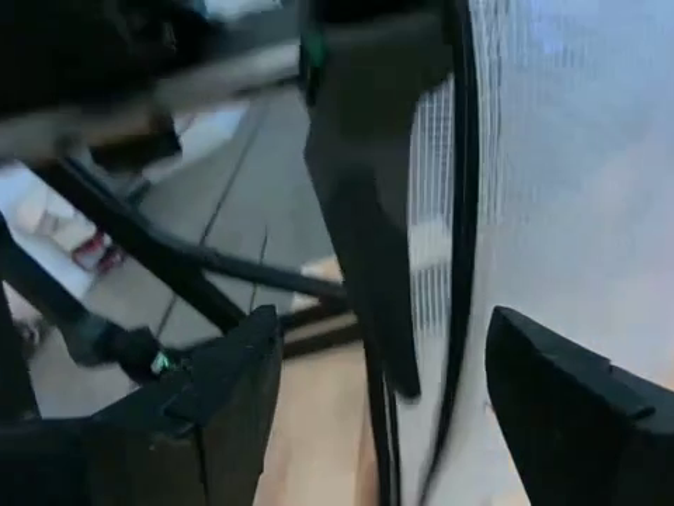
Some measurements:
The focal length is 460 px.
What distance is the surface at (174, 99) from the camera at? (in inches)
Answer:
4.0 inches from the camera.
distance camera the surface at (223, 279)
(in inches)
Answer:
Around 23.1 inches.
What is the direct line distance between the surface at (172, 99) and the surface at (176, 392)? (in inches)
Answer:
It comes to 2.6 inches.
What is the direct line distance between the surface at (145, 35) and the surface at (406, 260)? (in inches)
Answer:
About 2.7 inches, straight-line.
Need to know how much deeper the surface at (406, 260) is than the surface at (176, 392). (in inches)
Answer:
Approximately 1.4 inches.
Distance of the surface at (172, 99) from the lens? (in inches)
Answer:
Close to 3.9 inches.
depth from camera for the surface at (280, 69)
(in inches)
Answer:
4.1 inches, roughly.
